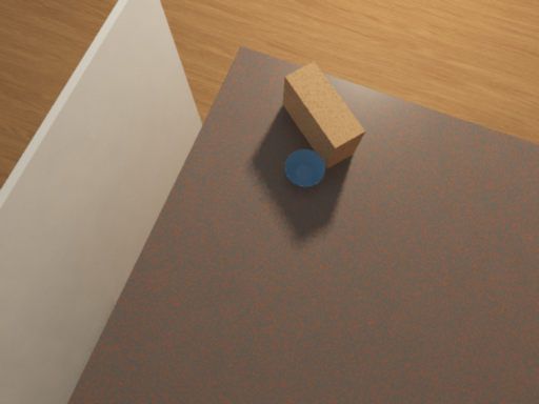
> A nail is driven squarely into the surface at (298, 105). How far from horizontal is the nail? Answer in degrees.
1°
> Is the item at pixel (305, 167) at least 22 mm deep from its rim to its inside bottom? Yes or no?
yes
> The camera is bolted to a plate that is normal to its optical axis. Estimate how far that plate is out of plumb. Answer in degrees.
73°
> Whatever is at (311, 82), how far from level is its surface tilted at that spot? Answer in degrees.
0°
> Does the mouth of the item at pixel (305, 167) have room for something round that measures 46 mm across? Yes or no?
yes
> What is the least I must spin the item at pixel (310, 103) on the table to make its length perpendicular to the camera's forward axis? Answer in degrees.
59°
